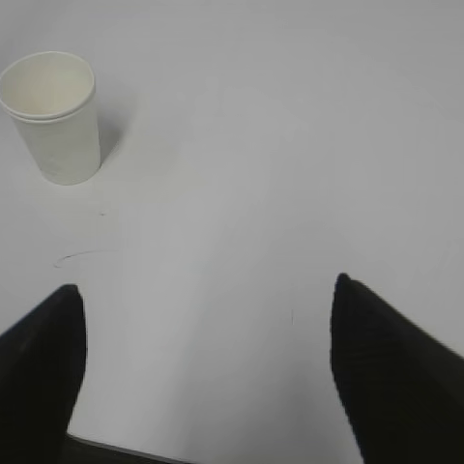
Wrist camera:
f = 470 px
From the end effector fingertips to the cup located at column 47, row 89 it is 32.4cm.
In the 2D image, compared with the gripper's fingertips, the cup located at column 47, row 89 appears higher.
